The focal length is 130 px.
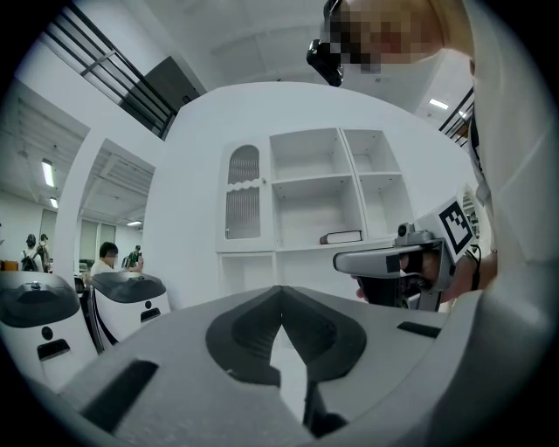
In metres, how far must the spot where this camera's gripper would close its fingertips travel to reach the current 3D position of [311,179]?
0.576

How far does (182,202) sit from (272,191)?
37.26 inches

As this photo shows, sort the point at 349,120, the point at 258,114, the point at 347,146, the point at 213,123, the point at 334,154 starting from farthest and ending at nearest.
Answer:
the point at 213,123 > the point at 258,114 > the point at 349,120 > the point at 334,154 > the point at 347,146

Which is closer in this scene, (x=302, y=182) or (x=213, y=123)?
(x=302, y=182)

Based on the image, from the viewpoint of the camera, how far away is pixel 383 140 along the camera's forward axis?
583mm

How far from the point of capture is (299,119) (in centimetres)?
97.2

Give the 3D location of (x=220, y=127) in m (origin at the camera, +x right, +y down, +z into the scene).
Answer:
(-0.624, -1.008, 1.153)

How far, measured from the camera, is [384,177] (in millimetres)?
564

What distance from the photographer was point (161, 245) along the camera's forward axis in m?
1.035

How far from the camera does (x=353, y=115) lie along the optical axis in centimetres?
88.9

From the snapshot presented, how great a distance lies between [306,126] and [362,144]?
488 mm

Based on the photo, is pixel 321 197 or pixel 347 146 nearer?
pixel 347 146

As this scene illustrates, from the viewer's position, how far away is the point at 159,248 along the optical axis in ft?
3.406

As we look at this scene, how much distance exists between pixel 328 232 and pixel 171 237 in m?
1.317

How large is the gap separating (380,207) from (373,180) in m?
0.236

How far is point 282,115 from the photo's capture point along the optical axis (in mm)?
1016

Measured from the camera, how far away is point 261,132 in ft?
3.328

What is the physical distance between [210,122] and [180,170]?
66.7 centimetres

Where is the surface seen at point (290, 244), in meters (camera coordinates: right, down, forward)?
(0.068, 0.138, 0.800)

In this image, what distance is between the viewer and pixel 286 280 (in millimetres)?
765

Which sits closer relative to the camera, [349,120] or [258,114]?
[349,120]

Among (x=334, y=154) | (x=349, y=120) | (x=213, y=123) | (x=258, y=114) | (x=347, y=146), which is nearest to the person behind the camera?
(x=347, y=146)

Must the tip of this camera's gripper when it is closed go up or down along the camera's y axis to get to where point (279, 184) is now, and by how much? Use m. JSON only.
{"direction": "up", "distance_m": 0.239}

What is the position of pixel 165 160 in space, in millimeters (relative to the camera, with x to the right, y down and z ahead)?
(-1463, -793, 1288)

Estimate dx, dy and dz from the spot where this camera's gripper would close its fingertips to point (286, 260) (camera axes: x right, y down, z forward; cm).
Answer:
(3.9, 18.6, 67.8)

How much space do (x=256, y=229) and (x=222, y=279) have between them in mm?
308

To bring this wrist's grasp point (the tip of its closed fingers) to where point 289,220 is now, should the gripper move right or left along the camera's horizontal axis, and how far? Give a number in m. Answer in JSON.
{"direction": "right", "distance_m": 0.057}
